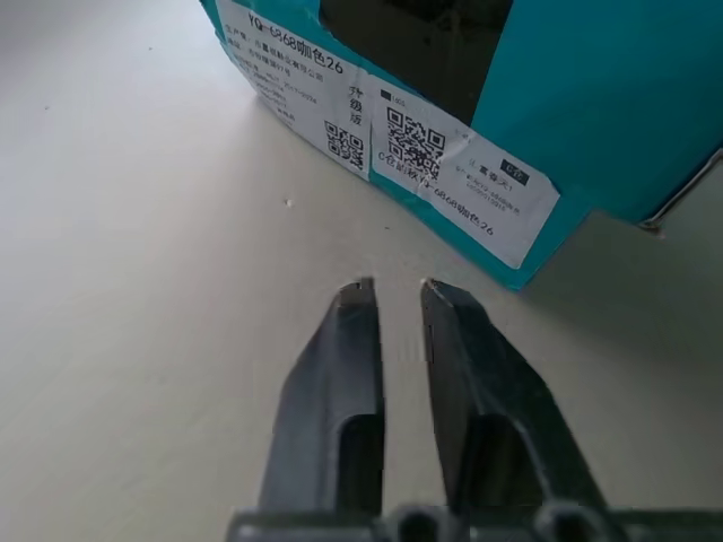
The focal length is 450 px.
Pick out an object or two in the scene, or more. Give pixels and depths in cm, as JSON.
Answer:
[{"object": "white QR label", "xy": [451, 169], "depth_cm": 12.5}]

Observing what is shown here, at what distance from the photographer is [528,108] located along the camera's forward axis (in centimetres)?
9.2

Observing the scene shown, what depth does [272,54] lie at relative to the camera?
0.15 m

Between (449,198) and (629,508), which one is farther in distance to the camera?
(449,198)

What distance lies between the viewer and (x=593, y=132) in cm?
8.3

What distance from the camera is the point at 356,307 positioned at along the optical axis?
0.08 m

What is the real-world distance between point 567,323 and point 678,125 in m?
0.08

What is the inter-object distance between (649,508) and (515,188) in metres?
0.08

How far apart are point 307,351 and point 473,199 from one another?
0.07 meters

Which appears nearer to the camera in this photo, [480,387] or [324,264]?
[480,387]

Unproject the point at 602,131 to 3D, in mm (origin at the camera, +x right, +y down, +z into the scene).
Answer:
(45, -26, 81)

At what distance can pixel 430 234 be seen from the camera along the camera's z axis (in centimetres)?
15.5

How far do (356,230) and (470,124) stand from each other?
62mm

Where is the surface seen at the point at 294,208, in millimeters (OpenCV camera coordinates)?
(-24, -24, 162)

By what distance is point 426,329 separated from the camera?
0.281 ft

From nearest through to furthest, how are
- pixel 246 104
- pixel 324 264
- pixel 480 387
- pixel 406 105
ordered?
pixel 480 387 < pixel 406 105 < pixel 324 264 < pixel 246 104

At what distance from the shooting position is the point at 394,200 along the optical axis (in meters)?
0.16

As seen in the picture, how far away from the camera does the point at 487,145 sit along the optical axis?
0.345ft
